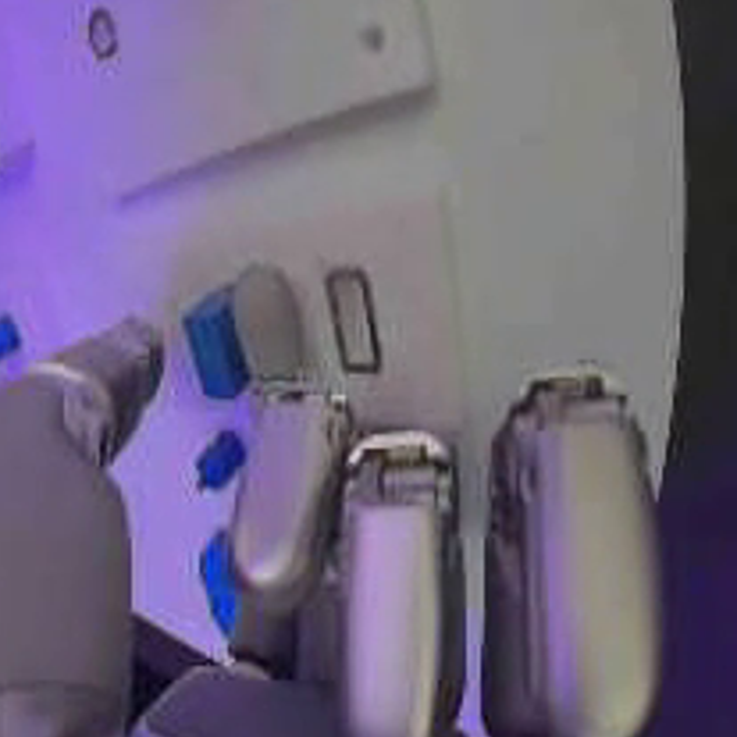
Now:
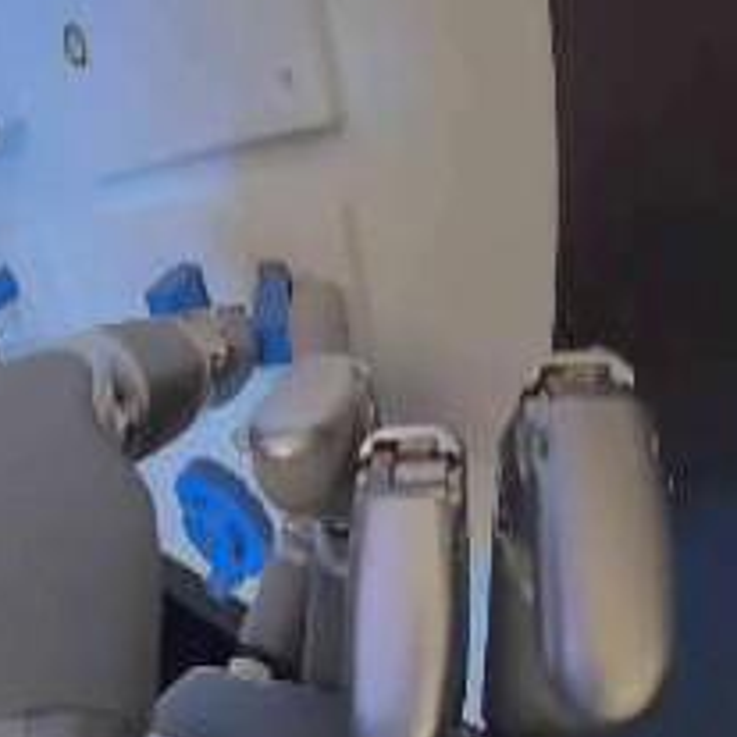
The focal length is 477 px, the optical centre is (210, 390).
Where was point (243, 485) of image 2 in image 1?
hidden
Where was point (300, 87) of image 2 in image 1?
[392, 46]
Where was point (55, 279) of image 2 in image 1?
[61, 321]
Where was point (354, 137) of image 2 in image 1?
[445, 104]
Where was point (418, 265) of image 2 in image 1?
[524, 259]
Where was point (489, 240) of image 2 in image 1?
[608, 220]
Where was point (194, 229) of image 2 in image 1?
[236, 243]
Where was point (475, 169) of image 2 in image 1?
[591, 136]
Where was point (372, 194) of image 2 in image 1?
[469, 176]
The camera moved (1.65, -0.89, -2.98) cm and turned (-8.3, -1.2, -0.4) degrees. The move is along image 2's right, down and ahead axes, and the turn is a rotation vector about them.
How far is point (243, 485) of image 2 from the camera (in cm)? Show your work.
Same point in image 1: hidden, so can't triangulate
Depth by eye ≈ 21.8 cm
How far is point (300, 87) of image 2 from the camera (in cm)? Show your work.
Same point in image 1: (392, 46)
Lens distortion: too large to triangulate
Depth by eye ≈ 10.3 cm
